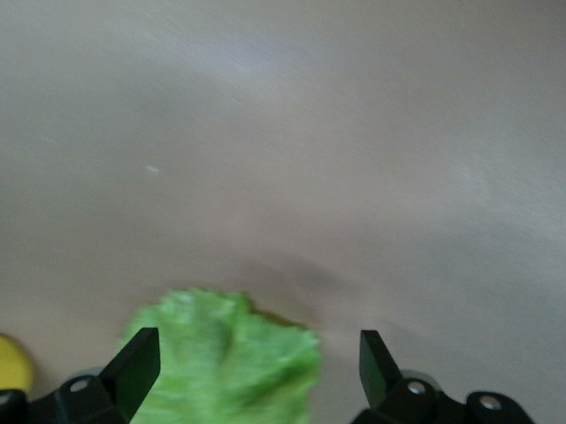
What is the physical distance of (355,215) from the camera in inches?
7.11

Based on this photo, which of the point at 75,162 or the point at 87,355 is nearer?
the point at 75,162

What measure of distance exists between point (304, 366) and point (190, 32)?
194mm

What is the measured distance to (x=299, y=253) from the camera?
0.619ft

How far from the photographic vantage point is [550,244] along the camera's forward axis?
6.66 inches

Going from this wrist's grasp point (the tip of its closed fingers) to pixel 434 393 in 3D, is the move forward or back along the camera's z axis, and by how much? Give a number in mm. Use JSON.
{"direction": "back", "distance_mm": 63}

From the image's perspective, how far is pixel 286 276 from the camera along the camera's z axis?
19.2 centimetres

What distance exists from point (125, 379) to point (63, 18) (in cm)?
18.7

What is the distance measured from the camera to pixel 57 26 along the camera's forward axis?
18.4cm

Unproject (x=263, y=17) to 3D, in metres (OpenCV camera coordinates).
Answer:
(-0.011, -0.098, 0.169)

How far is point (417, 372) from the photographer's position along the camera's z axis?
0.191m

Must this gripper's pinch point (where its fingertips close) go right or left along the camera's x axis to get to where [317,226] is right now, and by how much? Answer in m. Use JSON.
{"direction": "right", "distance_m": 0.028}

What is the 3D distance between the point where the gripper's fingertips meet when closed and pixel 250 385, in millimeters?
51

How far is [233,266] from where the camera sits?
0.196 metres

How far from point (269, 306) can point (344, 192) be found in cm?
7.9

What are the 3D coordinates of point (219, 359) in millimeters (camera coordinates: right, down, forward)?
(-37, 84, 195)

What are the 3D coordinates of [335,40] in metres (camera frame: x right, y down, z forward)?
(0.025, -0.085, 0.167)

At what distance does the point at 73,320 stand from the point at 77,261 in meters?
0.040

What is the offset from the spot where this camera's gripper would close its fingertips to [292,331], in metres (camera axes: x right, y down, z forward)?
(0.015, 0.009, 0.034)

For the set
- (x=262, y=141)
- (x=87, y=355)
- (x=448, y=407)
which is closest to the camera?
(x=448, y=407)

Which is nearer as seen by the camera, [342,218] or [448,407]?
[448,407]

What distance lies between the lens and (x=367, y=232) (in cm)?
18.1

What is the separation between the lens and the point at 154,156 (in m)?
0.190

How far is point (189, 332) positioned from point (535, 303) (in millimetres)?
188

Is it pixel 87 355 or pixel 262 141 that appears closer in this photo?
pixel 262 141

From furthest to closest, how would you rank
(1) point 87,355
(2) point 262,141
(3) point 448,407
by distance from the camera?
1. (1) point 87,355
2. (2) point 262,141
3. (3) point 448,407

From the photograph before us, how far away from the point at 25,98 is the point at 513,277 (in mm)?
285
